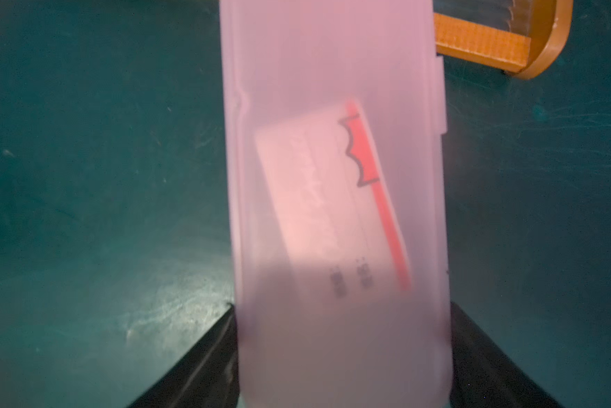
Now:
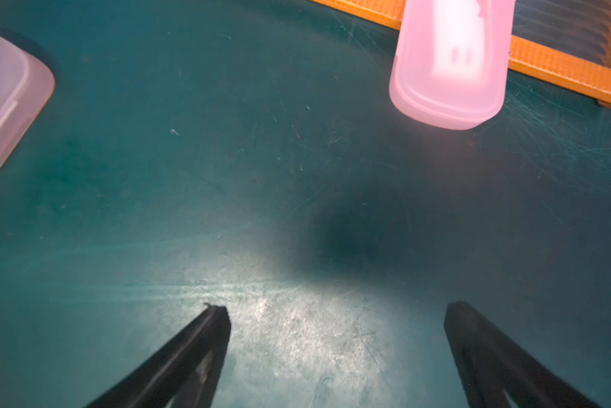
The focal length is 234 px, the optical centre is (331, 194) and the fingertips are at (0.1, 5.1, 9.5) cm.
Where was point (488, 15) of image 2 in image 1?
out of view
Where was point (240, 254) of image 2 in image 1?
[96, 286]
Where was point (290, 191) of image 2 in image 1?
[152, 208]
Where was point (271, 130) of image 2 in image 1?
[126, 139]
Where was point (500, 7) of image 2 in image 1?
out of view
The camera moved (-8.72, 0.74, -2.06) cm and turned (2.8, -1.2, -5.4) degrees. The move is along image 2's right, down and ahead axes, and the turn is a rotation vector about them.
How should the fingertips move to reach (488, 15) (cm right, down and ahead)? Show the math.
Match in image 1: out of view, so can't triangulate
Depth by eye ≈ 16.5 cm
Right of the camera ≈ 11.1 cm
Down from the camera ≈ -11.7 cm
Offset = (right, down, depth) - fingertips = (11.1, -11.7, 16.5) - (0.1, 5.1, 9.5) = (11.0, -16.8, 7.0) cm
Would the fingertips close on that exact spot? no
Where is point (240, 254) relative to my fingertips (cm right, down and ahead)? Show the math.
Match in image 1: (96, 286)
Lens distortion: small
Without the rotation = (96, 286) rotated by (-2.8, 1.2, 5.4) degrees = (93, 275)
Shift in x = 93 - 240 = -147 px
Pixels from centre = 93 - 331 = -238 px
Depth = (focal length * move right - pixels from centre * move ahead) / shift = (234 * (-8.72) - (-238) * (-2.06)) / (-147) = (-2040.48 - 490.28) / (-147) = -2530.76 / (-147) = 17.2 cm
Right of the camera ≈ -6.7 cm
Down from the camera ≈ 4.1 cm
Offset = (right, down, depth) - fingertips = (-6.7, 4.1, 17.2) - (0.1, 5.1, 9.5) = (-6.8, -1.0, 7.7) cm
Would the fingertips close on that exact spot? no
